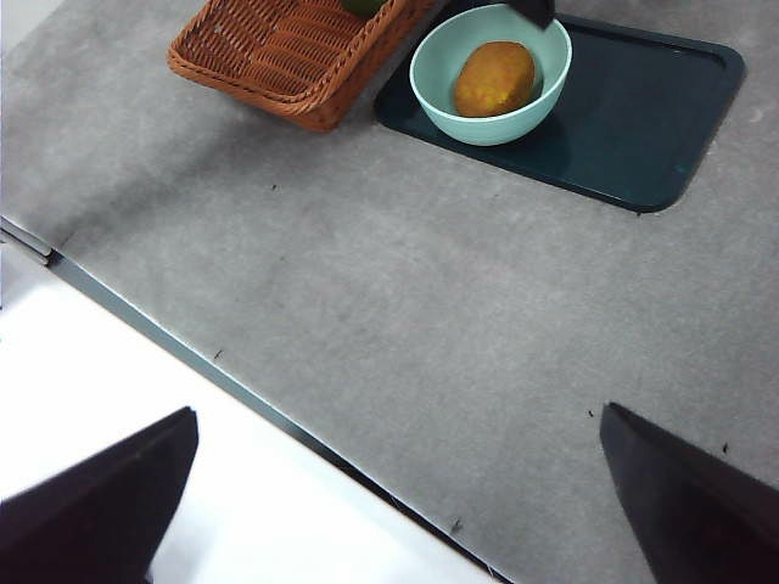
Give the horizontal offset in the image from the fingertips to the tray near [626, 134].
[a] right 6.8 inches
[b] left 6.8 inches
[a] right 6.8 inches
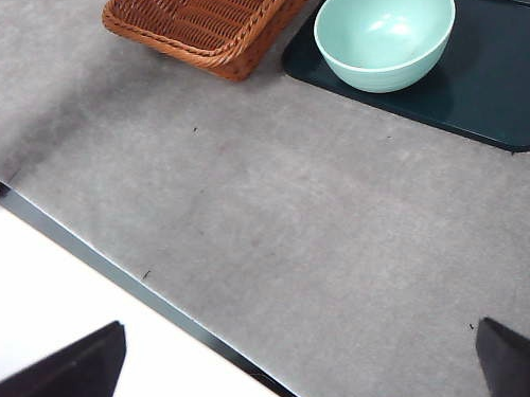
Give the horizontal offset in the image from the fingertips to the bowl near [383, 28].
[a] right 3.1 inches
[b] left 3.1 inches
[a] right 3.1 inches
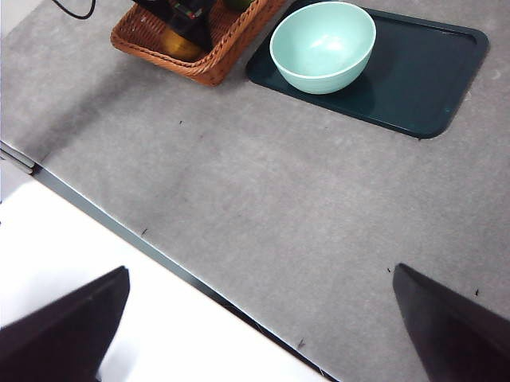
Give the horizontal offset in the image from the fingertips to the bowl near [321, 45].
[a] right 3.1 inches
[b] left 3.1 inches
[a] right 3.1 inches
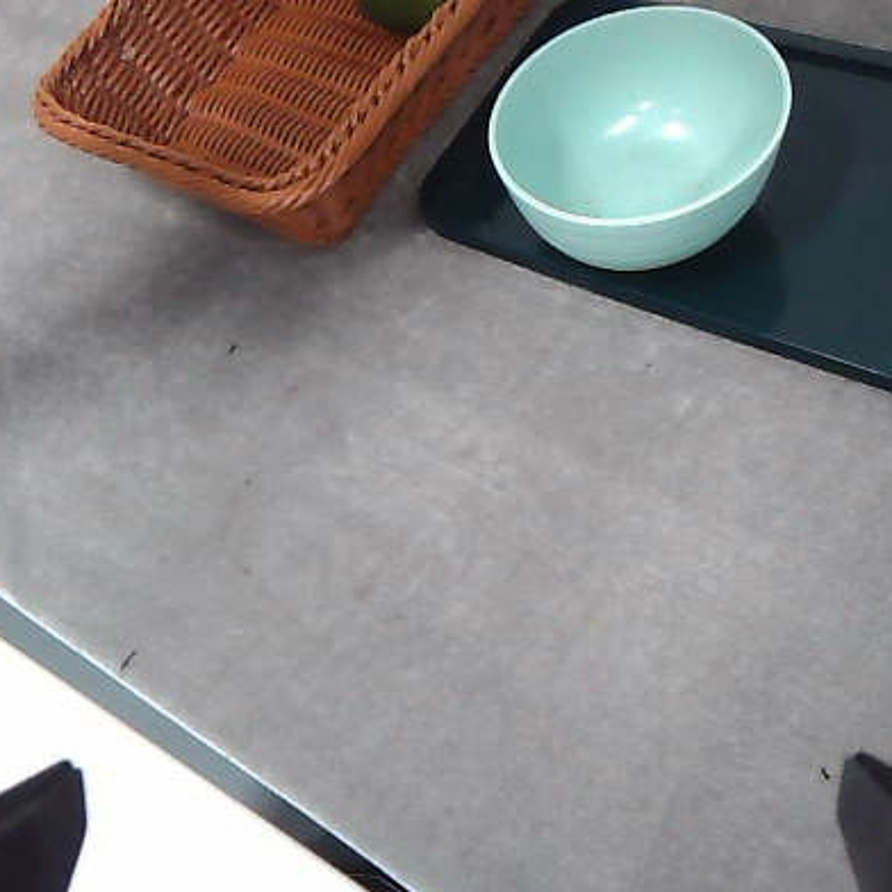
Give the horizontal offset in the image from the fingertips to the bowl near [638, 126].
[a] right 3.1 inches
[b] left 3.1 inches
[a] right 3.1 inches
